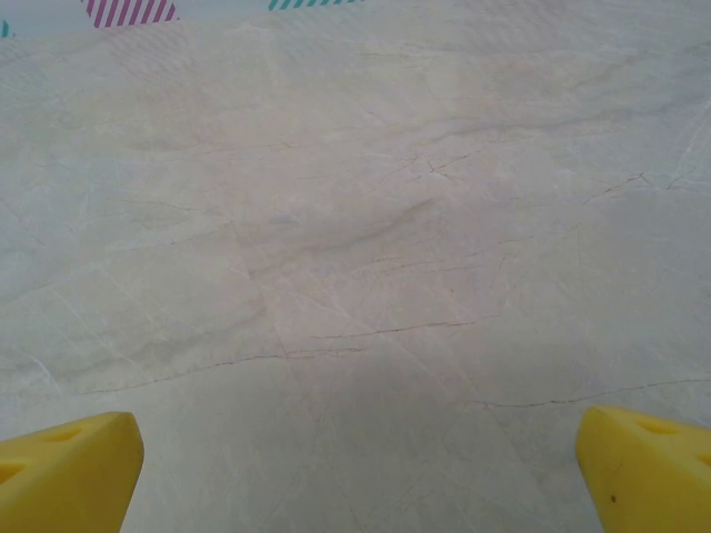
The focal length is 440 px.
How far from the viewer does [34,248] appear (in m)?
0.230

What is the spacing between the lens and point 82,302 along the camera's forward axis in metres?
0.203

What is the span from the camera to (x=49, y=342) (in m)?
0.191

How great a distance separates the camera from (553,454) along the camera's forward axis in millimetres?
140

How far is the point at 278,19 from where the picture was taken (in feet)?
1.201

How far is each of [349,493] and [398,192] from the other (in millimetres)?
140

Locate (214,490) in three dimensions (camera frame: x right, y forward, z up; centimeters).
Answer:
(-4.6, 14.6, -7.5)

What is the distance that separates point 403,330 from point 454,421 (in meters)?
0.040

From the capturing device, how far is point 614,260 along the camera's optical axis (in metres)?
0.182

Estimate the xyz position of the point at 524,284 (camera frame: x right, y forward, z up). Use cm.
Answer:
(7.2, 18.0, -0.7)

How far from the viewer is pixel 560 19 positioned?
31.1 centimetres

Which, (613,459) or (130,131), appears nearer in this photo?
(613,459)

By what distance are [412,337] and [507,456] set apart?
5.3cm

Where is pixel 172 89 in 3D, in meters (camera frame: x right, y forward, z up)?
(-0.129, 0.315, 0.130)

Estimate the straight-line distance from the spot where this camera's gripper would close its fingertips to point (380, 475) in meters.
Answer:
0.061

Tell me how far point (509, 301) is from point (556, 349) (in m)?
0.025

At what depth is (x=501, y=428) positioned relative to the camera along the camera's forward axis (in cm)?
14.7

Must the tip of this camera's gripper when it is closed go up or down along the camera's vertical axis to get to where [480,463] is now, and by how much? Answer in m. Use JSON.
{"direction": "down", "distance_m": 0.029}

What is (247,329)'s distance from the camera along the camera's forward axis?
18.3 cm

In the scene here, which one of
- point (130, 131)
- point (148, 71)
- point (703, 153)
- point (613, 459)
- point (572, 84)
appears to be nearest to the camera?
point (613, 459)

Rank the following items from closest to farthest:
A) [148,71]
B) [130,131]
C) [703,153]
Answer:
[703,153] → [130,131] → [148,71]

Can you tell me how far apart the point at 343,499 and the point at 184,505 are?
0.175ft

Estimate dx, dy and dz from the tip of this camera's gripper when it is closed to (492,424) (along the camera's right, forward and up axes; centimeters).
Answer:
(4.7, 5.5, -1.8)

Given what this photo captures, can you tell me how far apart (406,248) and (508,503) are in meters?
0.108

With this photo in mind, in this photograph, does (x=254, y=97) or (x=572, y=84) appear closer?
(x=572, y=84)

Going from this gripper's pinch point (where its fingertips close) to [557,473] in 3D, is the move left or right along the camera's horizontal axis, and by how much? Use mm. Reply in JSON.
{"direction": "right", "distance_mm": 64}

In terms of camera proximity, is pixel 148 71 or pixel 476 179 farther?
pixel 148 71
